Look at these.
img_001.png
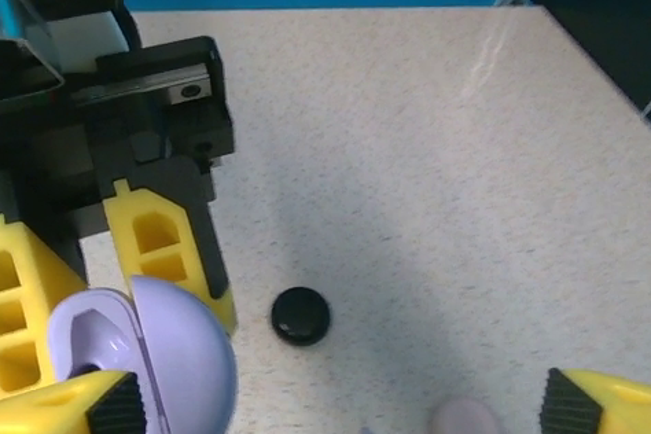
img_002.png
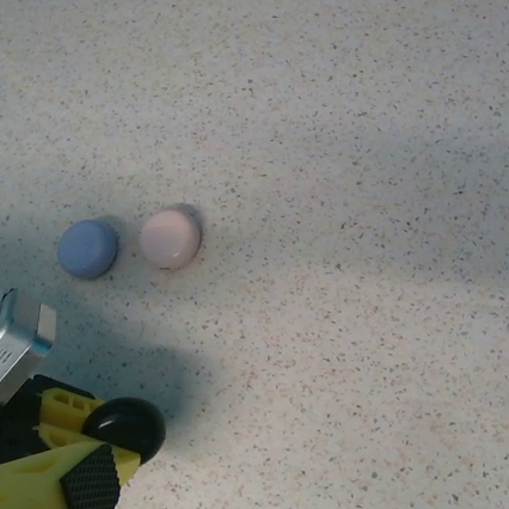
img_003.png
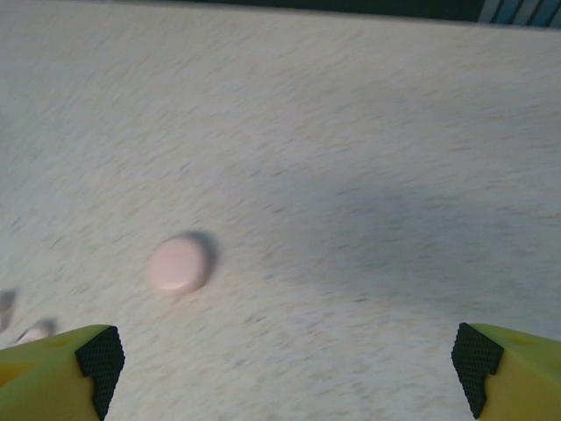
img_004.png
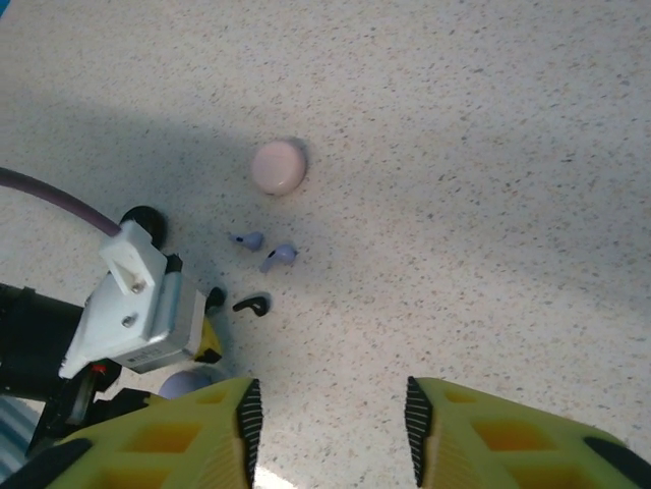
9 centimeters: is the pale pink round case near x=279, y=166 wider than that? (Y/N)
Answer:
N
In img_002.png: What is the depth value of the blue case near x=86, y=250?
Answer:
37.5 centimeters
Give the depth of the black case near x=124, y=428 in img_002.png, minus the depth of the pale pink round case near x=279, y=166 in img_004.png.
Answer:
-6.1 centimeters
